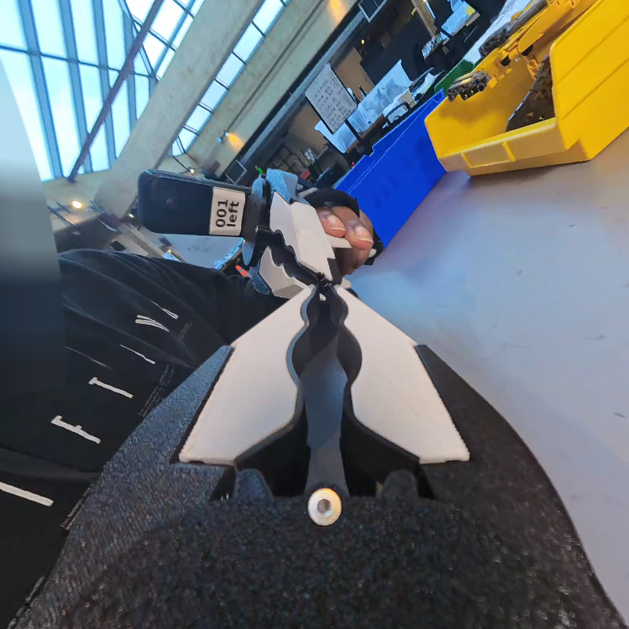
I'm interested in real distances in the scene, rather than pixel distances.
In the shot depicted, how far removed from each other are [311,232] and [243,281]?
331mm

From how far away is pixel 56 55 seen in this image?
4335 millimetres

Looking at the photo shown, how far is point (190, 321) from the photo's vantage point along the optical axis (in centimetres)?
38.2

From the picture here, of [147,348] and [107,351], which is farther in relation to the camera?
[147,348]

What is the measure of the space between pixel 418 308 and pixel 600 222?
0.481 feet

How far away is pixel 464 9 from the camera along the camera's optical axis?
134.45 inches

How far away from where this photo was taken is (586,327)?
15.8cm

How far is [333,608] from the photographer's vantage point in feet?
0.133

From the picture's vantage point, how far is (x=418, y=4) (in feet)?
15.380

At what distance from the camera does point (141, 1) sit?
14.960ft

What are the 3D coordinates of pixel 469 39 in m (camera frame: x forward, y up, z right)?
(3.444, 3.292, 1.857)

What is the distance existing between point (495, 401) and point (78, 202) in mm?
6630

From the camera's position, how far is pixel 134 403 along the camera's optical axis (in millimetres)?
266

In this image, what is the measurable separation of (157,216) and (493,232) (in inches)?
11.83

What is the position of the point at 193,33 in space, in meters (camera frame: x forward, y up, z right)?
(4.215, 3.923, -1.671)

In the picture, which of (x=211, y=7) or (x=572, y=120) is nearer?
(x=572, y=120)

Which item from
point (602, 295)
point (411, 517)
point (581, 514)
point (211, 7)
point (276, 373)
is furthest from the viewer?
point (211, 7)

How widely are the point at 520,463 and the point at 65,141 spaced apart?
699.2 centimetres

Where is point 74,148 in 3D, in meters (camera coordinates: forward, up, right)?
(5.119, 2.775, -3.987)

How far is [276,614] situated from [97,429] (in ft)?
0.866

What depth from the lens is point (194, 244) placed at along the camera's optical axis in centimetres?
387.3

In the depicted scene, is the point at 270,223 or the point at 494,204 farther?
the point at 494,204

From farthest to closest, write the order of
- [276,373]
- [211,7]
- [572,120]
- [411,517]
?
[211,7] → [572,120] → [276,373] → [411,517]
